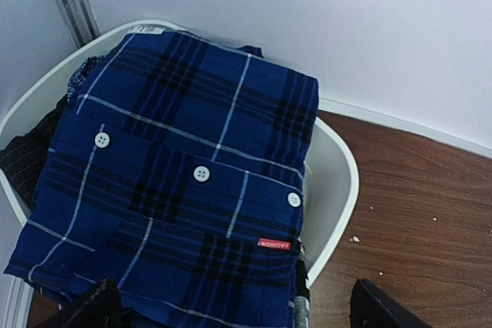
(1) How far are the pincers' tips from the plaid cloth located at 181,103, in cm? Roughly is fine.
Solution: ~18 cm
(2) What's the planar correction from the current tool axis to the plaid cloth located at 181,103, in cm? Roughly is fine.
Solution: left: 5 cm, then up: 3 cm
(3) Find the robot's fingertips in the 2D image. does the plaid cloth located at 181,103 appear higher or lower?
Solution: higher
